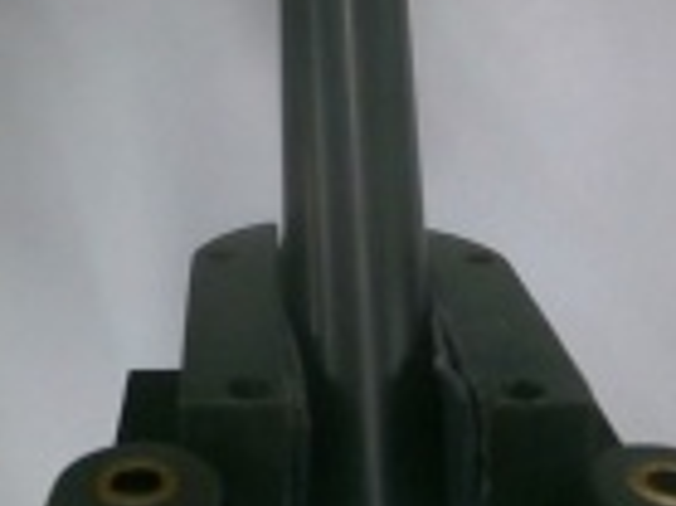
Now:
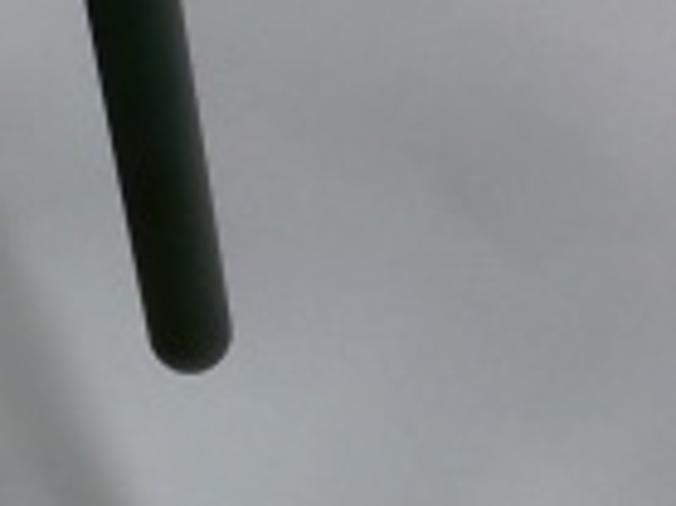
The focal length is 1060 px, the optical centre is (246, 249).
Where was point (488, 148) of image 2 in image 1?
out of view
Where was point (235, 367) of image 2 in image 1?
hidden
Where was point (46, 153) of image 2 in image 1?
out of view
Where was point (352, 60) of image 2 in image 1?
out of view
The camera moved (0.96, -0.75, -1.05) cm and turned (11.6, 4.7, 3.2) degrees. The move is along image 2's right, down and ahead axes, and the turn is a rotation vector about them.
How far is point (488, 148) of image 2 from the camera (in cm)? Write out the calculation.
Match in image 1: out of view, so can't triangulate
Estimated depth: about 29.5 cm
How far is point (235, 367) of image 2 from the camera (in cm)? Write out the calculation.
Match in image 1: hidden, so can't triangulate
Estimated depth: about 24.6 cm
